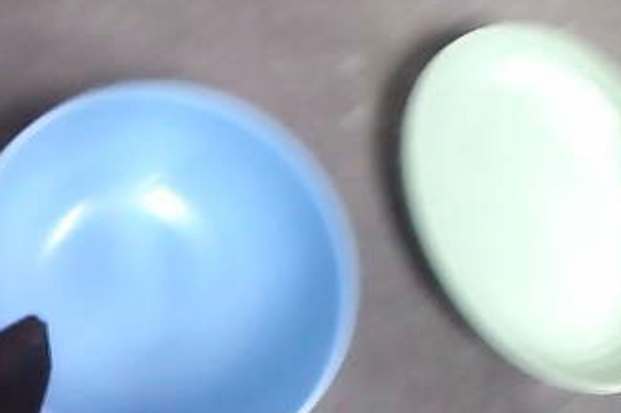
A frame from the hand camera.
My fingers vs the bowl @ x=159, y=276: how far apart, left to right in meters? Leave out the unit. Positive means left.
0.088
How much approach distance remains between the fingertips and the bowl @ x=159, y=276 in meters? Leave out the unit.
0.203
